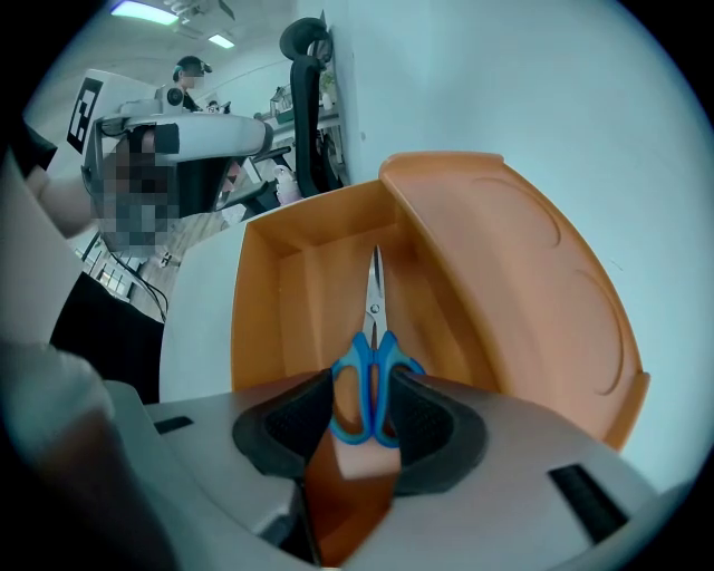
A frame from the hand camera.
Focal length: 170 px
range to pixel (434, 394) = 7 cm
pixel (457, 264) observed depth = 10 cm
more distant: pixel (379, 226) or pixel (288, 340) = Pixel (379, 226)
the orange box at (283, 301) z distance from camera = 17 cm
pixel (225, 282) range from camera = 19 cm
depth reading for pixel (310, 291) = 17 cm
